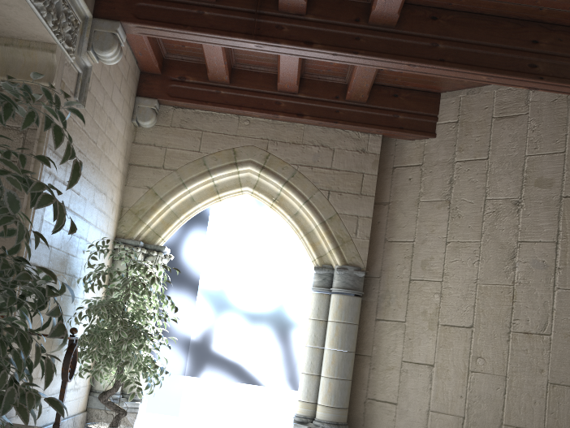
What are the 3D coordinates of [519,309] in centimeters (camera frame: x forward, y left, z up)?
(526, -173, -71)

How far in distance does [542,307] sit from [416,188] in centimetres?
153

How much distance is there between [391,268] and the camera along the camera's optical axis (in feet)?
20.1

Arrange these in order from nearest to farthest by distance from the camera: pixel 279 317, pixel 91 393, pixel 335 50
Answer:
1. pixel 335 50
2. pixel 91 393
3. pixel 279 317

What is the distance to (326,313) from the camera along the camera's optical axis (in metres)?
6.12

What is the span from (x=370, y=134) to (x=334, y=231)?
912 mm

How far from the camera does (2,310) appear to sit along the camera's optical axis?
5.90 ft

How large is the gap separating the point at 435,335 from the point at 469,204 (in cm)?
109

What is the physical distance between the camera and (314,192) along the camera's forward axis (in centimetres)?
616

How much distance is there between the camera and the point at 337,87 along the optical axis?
6188mm

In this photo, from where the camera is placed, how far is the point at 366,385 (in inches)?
238

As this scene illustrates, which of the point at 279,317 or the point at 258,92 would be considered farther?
the point at 279,317

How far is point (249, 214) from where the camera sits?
8.02 m

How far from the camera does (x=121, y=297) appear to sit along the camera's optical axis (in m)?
5.06

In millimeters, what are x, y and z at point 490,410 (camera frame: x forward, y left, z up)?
(5229, -1513, -1450)

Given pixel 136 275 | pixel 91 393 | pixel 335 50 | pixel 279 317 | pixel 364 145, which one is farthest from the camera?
pixel 279 317

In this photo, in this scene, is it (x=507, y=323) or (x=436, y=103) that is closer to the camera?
(x=507, y=323)

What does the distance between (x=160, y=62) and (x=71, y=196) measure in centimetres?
180

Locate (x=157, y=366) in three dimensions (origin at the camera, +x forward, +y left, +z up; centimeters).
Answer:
(477, 85, -102)

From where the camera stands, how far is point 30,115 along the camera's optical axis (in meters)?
1.73

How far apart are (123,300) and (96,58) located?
1.65m

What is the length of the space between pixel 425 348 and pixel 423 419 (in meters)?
0.55

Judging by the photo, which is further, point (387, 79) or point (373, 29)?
point (387, 79)
